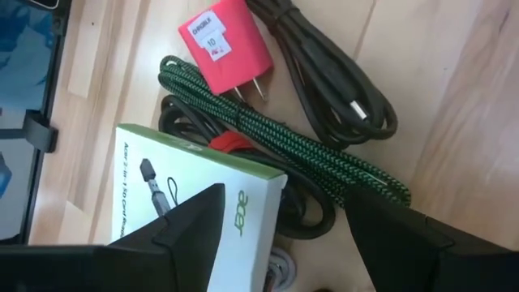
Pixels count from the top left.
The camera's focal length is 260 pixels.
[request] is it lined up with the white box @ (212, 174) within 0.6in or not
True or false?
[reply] False.
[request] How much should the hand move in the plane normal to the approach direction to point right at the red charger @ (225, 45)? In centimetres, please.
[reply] 2.8cm to the left and 5.7cm up.
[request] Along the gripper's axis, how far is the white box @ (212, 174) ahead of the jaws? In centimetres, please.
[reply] 1.4cm.
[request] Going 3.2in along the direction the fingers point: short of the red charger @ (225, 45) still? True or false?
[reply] False.
